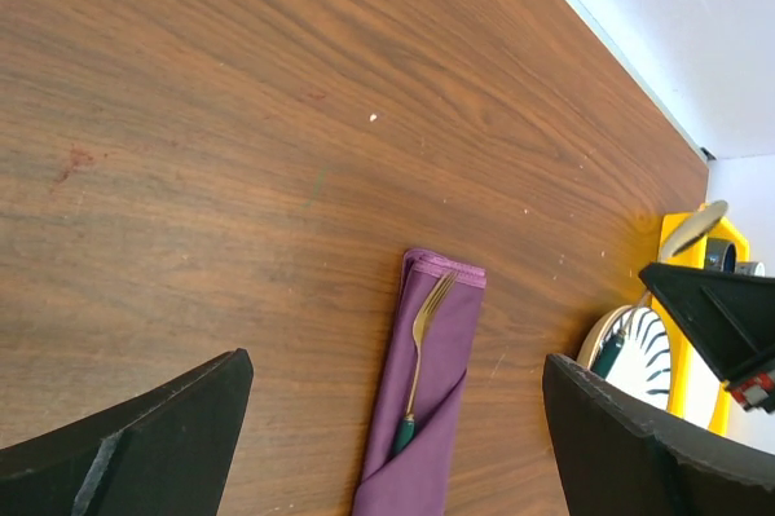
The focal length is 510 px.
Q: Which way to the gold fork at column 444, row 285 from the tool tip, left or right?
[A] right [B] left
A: [A]
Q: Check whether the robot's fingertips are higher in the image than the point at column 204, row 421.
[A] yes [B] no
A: [A]
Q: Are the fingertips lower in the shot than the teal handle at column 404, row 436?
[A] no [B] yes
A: [A]
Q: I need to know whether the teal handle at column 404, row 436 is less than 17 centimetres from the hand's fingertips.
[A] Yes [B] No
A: [B]
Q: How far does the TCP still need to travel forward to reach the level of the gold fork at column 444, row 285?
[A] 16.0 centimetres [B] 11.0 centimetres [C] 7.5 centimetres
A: [A]
